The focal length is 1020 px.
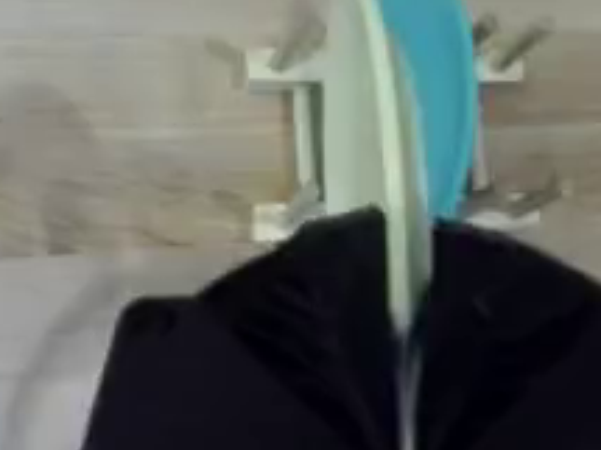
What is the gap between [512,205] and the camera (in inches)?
17.46

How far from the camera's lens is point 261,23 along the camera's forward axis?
0.45 metres

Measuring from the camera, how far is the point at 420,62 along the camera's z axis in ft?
1.22

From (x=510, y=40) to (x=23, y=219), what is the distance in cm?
23.1

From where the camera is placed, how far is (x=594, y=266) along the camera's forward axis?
1.520 ft

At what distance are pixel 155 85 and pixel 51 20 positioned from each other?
50 mm

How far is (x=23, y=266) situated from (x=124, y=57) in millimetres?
96

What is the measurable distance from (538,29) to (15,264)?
22.9cm

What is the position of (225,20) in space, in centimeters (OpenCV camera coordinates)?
(-3.3, -9.0, 45.0)

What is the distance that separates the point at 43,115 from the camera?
42.9cm

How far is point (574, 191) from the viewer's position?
0.47 m

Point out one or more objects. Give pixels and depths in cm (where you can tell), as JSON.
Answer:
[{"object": "cream plate", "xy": [381, 121]}, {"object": "teal plate", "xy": [434, 96]}, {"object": "rack", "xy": [300, 135], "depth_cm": 43.7}]

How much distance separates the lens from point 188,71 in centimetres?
44.3

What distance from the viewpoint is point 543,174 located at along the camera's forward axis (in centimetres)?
46.5

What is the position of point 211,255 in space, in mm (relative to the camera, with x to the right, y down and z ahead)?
(-37, 12, 433)
